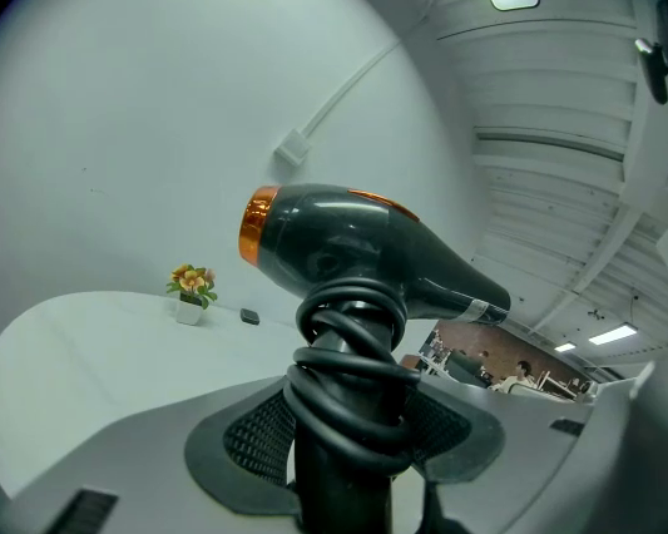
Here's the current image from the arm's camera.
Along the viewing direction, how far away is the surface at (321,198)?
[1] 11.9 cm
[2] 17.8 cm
[1] 11.9 cm
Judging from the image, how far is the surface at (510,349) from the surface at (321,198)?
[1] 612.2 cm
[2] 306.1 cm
[1] 612.2 cm
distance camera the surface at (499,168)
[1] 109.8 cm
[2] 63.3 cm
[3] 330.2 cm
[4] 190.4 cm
[1] 109.8 cm
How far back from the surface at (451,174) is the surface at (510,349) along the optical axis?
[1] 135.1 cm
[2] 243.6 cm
[2] 243.6 cm
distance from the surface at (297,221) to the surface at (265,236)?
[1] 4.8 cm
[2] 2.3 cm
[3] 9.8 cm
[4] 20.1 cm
[2] 2.3 cm
